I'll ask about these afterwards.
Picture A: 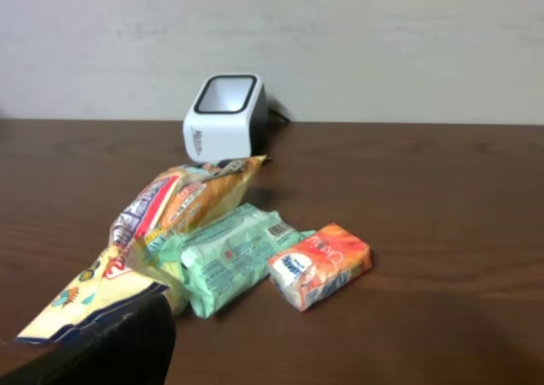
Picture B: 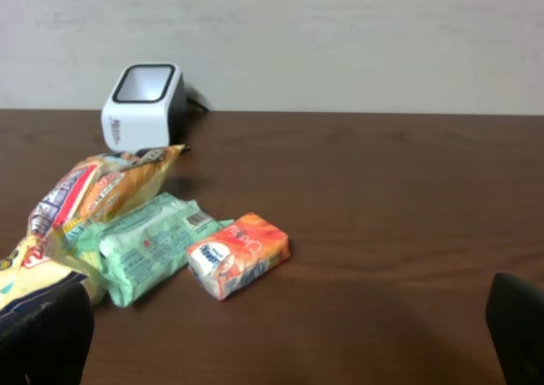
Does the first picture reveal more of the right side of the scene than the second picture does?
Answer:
no
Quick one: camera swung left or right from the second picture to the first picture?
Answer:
left
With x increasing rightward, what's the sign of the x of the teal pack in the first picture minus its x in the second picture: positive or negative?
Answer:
positive
